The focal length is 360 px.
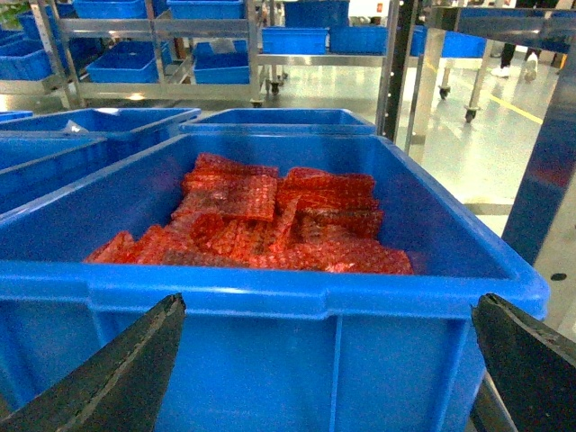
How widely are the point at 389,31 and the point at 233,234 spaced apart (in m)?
0.631

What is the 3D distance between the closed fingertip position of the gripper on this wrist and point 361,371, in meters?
0.124

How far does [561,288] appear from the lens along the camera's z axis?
0.972ft

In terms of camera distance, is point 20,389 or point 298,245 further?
point 298,245

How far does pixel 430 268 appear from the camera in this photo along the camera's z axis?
32.1cm

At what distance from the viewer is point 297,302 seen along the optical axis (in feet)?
0.557

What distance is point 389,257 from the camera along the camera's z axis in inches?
13.99

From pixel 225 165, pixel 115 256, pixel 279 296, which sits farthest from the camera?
pixel 225 165

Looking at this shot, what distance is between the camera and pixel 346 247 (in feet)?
1.182

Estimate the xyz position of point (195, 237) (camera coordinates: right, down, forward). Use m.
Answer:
(-0.112, 0.015, 0.409)

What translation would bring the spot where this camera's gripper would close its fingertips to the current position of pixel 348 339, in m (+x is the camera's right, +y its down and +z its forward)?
(0.020, 0.040, 0.092)

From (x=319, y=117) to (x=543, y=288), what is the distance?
952 mm

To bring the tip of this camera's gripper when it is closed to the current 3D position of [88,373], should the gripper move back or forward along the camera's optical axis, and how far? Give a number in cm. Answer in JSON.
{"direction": "back", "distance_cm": 3.4}

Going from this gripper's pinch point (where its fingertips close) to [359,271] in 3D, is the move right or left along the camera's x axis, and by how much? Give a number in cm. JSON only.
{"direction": "right", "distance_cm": 5.0}

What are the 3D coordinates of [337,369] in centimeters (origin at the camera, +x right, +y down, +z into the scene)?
(2.4, 8.2, 20.0)

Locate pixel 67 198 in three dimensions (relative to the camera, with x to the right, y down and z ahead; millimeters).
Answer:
(-196, -22, 309)

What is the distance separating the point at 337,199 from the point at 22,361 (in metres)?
0.400

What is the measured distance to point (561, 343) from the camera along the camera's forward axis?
0.264 ft

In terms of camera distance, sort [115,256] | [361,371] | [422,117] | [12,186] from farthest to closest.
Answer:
[422,117] > [12,186] > [115,256] > [361,371]

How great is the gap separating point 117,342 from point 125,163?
0.384 m

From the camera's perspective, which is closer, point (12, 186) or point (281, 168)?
point (12, 186)

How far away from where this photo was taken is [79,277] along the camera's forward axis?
7.20 inches

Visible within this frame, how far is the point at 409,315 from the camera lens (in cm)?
17.4

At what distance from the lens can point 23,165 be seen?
16.69 inches

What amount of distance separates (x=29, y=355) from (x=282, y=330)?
15.7cm

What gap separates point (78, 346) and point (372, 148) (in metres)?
0.517

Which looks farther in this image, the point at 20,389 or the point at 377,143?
the point at 377,143
